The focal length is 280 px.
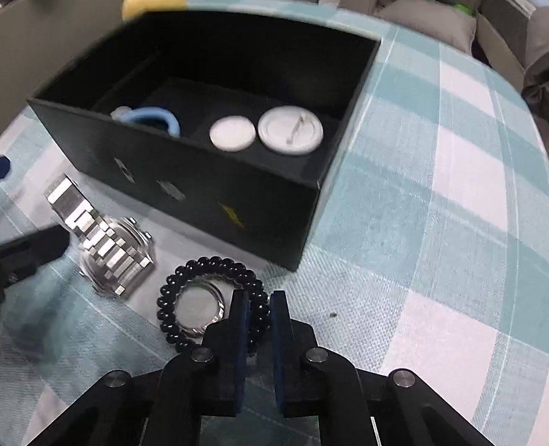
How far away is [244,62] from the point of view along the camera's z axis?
0.174m

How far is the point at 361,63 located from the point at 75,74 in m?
0.176

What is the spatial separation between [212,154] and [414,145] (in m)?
0.160

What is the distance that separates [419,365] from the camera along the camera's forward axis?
0.115 meters

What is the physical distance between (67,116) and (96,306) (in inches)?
3.92

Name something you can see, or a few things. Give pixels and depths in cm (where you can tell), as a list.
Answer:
- bracelet [178,275]
- silvery ring [201,305]
- small white disc [232,133]: 17.5 cm
- box [205,201]: 11.4 cm
- larger white pin badge [291,129]: 17.6 cm

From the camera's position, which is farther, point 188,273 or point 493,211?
point 493,211

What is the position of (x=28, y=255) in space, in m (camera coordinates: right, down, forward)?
(-0.104, 0.013, 0.085)

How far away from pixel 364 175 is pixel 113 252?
0.489 ft

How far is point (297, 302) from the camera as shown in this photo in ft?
0.430

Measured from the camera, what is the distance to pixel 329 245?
0.145m

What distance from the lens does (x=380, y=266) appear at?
0.140m

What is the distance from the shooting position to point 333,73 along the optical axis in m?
0.155

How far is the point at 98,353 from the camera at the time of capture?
4.45 inches

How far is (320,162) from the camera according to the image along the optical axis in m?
0.168

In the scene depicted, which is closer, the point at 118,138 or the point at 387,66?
the point at 118,138

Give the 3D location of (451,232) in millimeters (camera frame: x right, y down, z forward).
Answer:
(110, 6, 150)

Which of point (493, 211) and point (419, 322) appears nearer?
point (419, 322)
